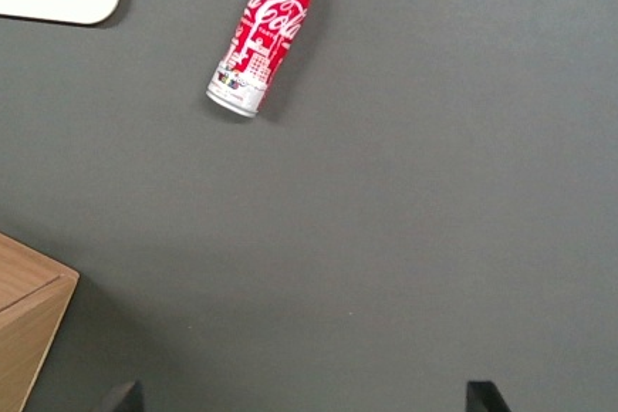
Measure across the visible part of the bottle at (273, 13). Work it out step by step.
Physical size ~ 5.2 cm
Edge pixels: (249, 2), (300, 26)
Size in the image = sqrt((300 - 249)**2 + (26 - 2)**2) = 56 px
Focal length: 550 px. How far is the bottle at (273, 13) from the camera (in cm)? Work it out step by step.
Distance from the camera = focal length * physical size / size in the image = 550 * 5.2 / 56 = 51.1 cm
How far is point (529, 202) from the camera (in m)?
0.57
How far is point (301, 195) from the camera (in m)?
0.57
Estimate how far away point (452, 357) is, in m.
0.61
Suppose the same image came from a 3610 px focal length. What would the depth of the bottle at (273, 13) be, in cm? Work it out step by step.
Distance from the camera = focal length * physical size / size in the image = 3610 * 5.2 / 56 = 335.2 cm
